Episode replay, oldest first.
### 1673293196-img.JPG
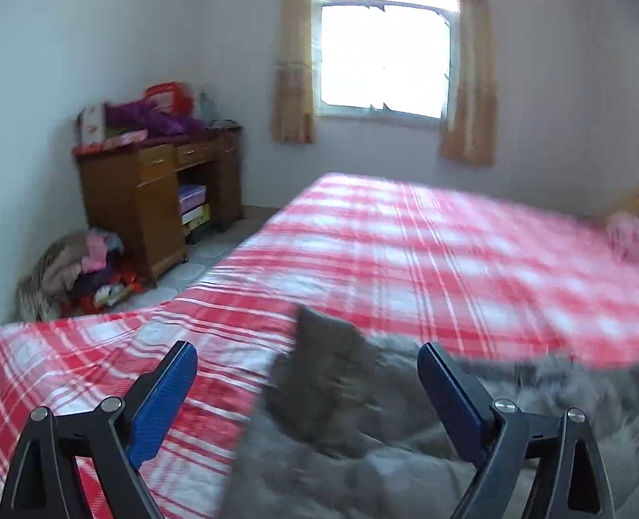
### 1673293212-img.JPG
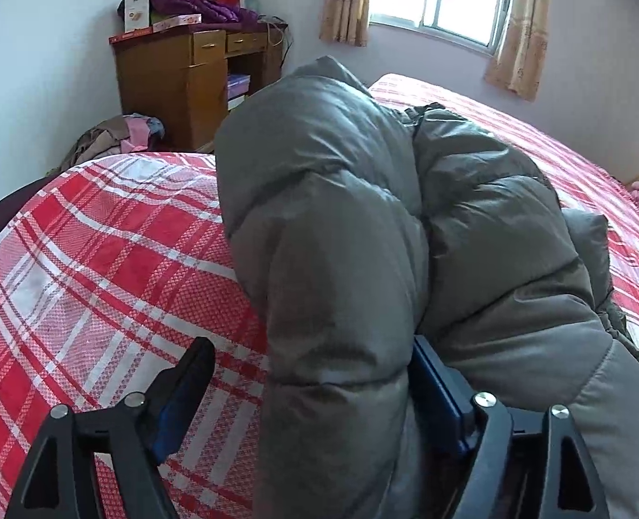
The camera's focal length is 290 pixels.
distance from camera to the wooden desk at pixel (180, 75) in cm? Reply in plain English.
About 102.3 cm from the camera.
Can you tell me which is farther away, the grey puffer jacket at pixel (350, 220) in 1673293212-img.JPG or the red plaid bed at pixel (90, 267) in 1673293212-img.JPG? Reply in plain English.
Farther: the red plaid bed
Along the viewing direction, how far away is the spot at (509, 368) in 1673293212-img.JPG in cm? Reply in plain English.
That's 9.0 cm.
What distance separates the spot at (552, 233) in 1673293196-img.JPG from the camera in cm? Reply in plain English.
Close to 83.0 cm.
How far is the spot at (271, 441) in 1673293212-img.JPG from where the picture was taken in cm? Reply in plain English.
7.0 cm or so.
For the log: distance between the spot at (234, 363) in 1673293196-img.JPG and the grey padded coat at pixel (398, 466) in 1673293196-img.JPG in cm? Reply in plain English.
My estimate is 20.3 cm.
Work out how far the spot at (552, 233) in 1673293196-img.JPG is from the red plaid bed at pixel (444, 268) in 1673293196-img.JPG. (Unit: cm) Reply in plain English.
70.2 cm or so.
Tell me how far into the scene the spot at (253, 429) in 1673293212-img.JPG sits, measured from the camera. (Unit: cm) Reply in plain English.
It's about 10.4 cm away.
